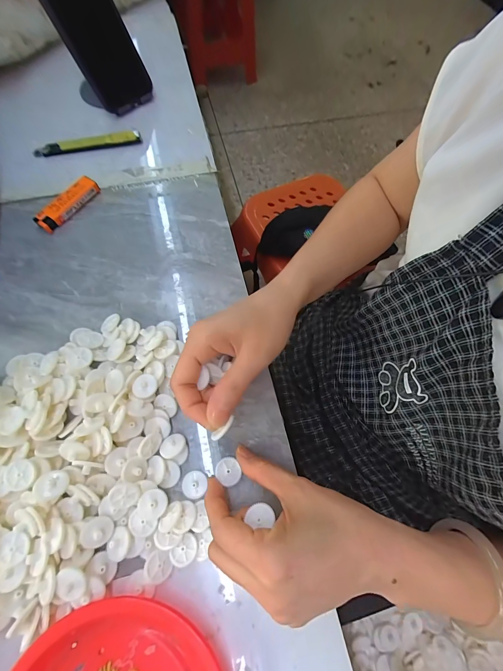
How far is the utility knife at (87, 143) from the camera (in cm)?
37.9
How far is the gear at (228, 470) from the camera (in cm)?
23.8
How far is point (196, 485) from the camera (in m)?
0.240
